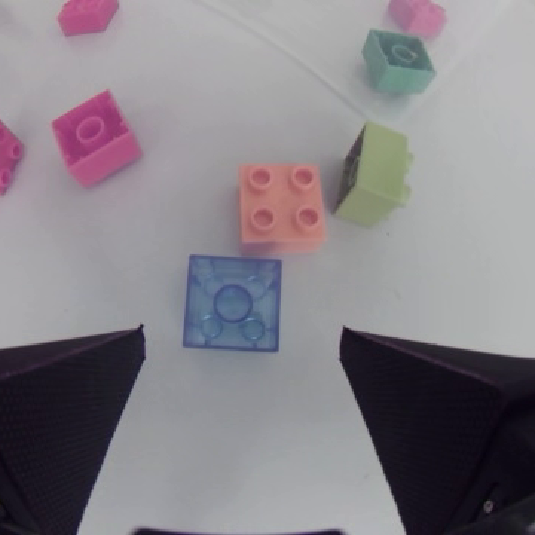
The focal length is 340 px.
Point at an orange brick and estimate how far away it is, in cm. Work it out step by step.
Pixel: (281, 190)
Opposite edges: (241, 210), (323, 207)
Apparent size = sqrt((323 - 241)^2 + (210 - 207)^2) = 82 px
True size ≈ 3.0 cm
Depth = focal length * true size / apparent size = 340 * 3.0 / 82 = 12.4 cm
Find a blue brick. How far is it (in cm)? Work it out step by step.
Pixel: (232, 309)
Opposite edges: (186, 301), (278, 305)
Apparent size = sqrt((278 - 186)^2 + (305 - 301)^2) = 92 px
True size ≈ 3.1 cm
Depth = focal length * true size / apparent size = 340 * 3.1 / 92 = 11.5 cm
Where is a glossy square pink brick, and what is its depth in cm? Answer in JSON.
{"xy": [100, 147], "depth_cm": 12.3}
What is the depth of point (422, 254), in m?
0.140
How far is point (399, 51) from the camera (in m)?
0.145
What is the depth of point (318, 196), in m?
0.124
